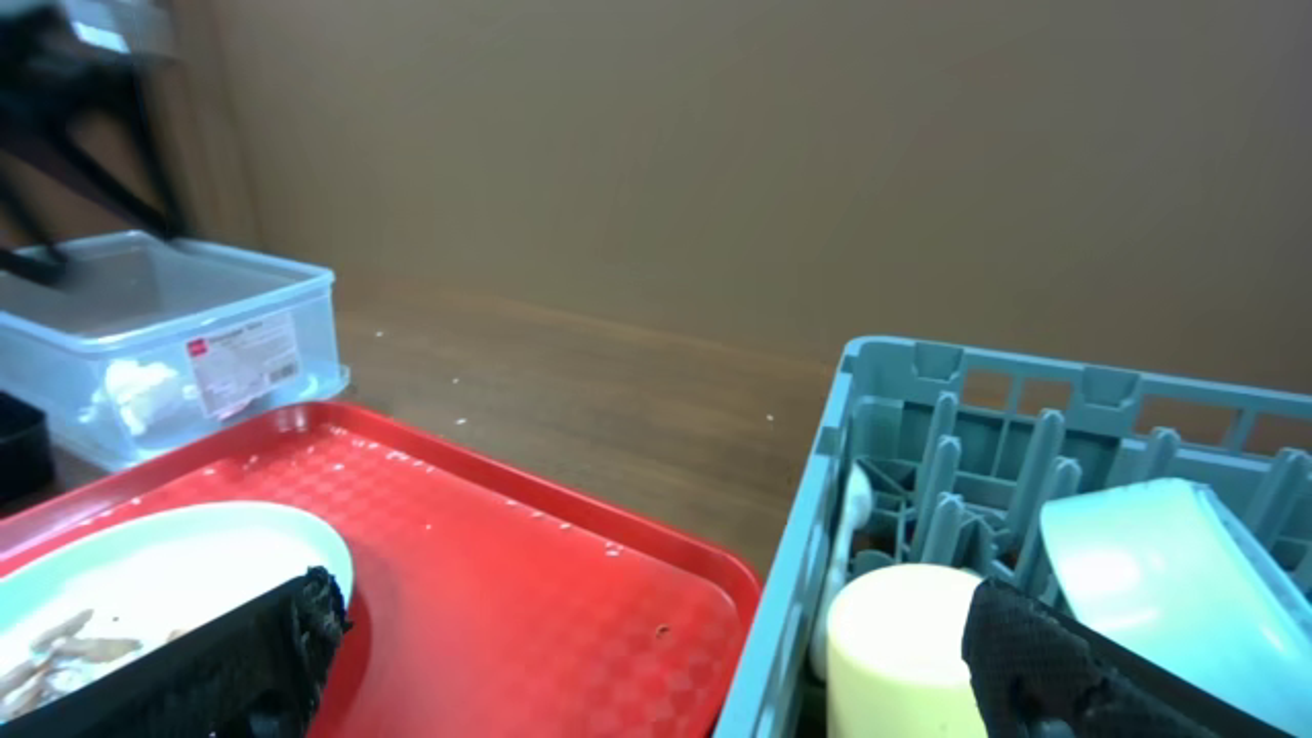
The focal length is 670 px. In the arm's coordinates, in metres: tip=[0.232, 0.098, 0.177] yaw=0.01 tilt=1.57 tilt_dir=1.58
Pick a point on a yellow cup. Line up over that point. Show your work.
Yellow cup: pixel (898, 675)
Going straight down, the gripper lands: below the picture
Gap right in the picture ≈ 0.073 m
Gap up in the picture ≈ 0.063 m
Picture right, in the arm's axes = (cos(yaw), sin(yaw)) = (cos(0.01), sin(0.01)) = (1.000, 0.010)
Picture up, in the arm's axes = (-sin(yaw), cos(yaw)) = (-0.010, 1.000)
Move = gap right × picture right + gap up × picture up = 0.073 × (1.000, 0.010) + 0.063 × (-0.010, 1.000) = (0.072, 0.064) m
New position = tip + move = (0.232, 0.098) + (0.072, 0.064) = (0.304, 0.162) m
Distance to move = √(0.072² + 0.064²) = 0.096 m
Lined up already (within 0.02 m)? 0.096 ≥ 0.02, so no
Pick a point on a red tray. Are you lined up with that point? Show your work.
Red tray: pixel (554, 616)
Going straight down, the gripper lands: below the picture
Gap right in the picture ≈ -0.046 m
Gap up in the picture ≈ 0.184 m
Picture right, in the arm's axes = (cos(yaw), sin(yaw)) = (cos(0.01), sin(0.01)) = (1.000, 0.010)
Picture up, in the arm's axes = (-sin(yaw), cos(yaw)) = (-0.010, 1.000)
Move = gap right × picture right + gap up × picture up = -0.046 × (1.000, 0.010) + 0.184 × (-0.010, 1.000) = (-0.048, 0.184) m
New position = tip + move = (0.232, 0.098) + (-0.048, 0.184) = (0.184, 0.282) m
Distance to move = √((-0.048)² + 0.184²) = 0.190 m
Lined up (within 0.02 m)? 0.190 ≥ 0.02, so no
